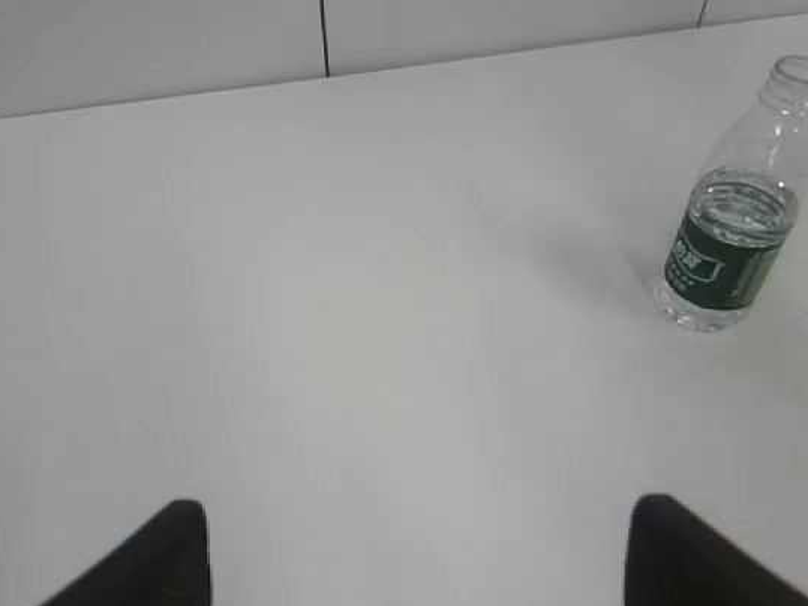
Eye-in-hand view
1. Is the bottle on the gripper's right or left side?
Right
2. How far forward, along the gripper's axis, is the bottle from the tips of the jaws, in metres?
0.324 meters
